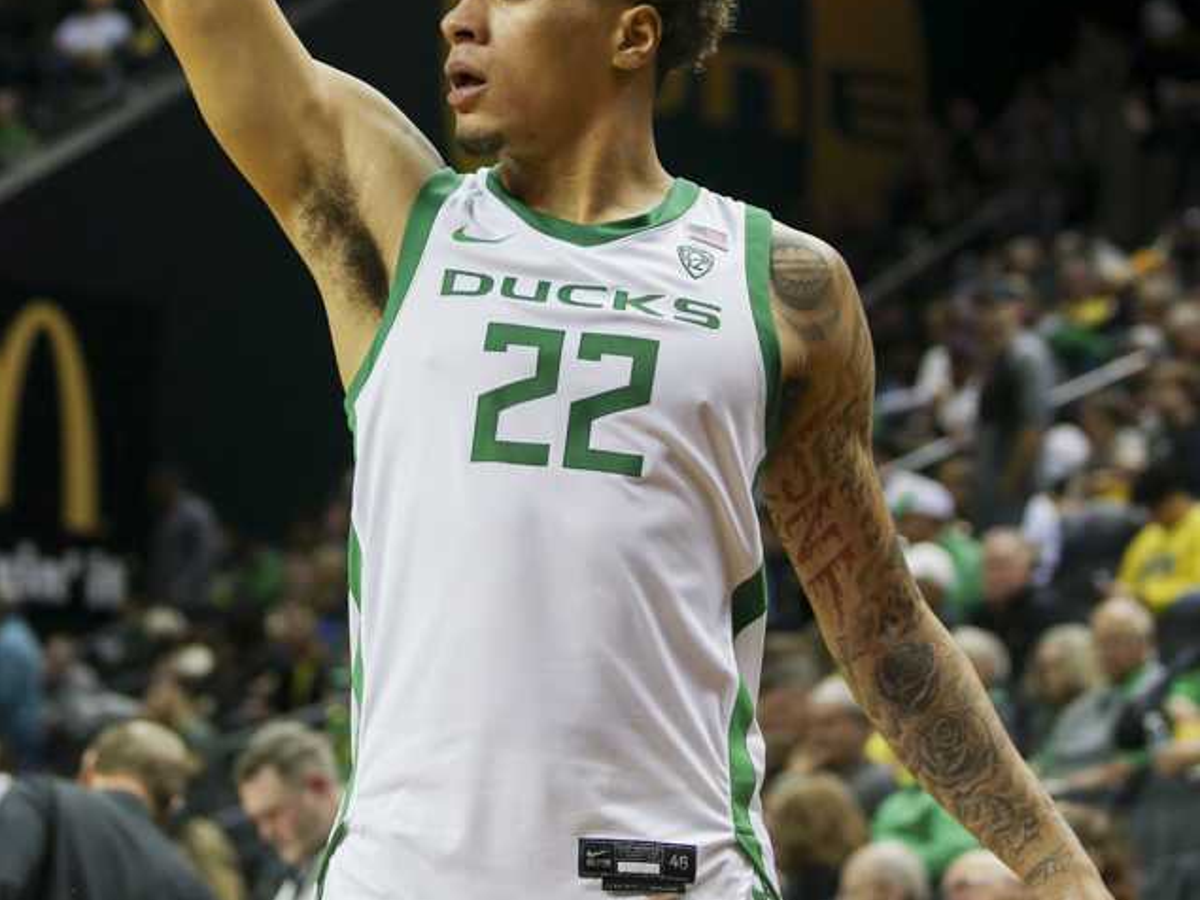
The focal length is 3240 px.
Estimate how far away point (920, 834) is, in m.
8.852
